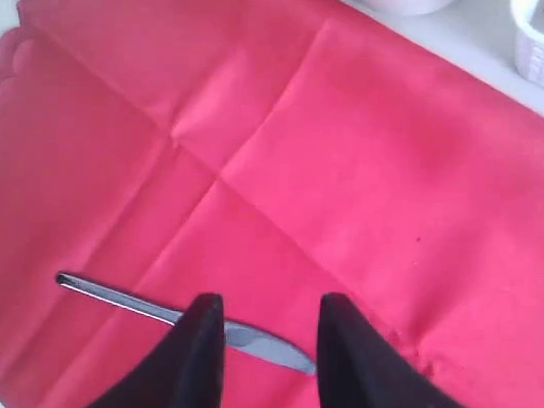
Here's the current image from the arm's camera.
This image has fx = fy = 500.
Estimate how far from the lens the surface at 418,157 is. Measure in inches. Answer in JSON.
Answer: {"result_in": 12.1}
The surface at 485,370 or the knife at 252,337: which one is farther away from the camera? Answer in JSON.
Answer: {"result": "knife at 252,337"}
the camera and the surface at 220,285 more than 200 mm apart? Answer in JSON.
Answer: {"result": true}
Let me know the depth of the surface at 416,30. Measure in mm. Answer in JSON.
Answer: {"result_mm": 314}
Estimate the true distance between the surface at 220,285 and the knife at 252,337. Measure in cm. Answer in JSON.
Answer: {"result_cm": 4.1}
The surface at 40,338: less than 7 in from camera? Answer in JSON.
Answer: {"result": false}
